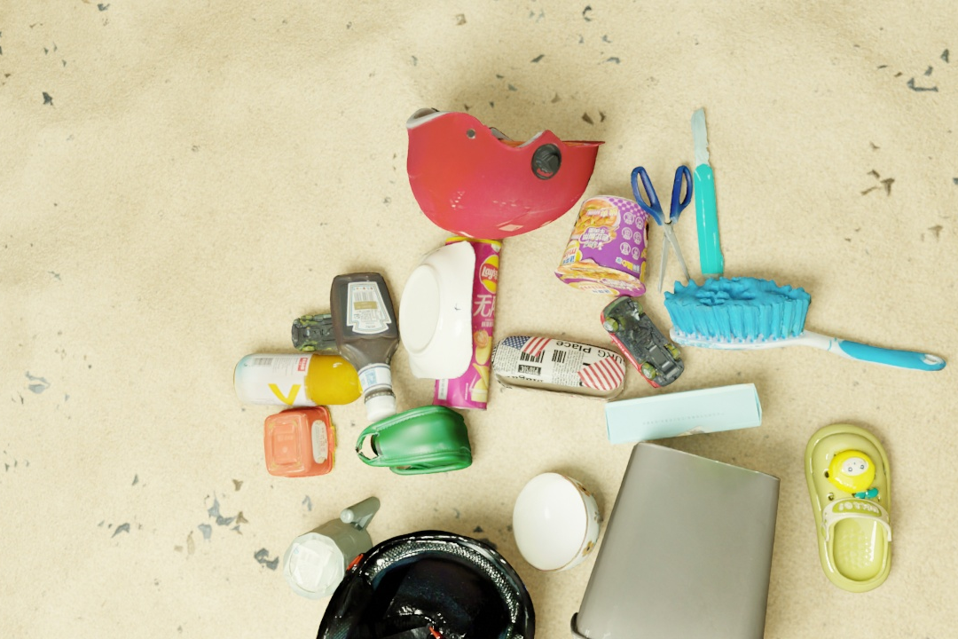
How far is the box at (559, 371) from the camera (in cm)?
98.6
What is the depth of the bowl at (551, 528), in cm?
96.7
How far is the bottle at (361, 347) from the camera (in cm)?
101.4
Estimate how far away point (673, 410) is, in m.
0.930
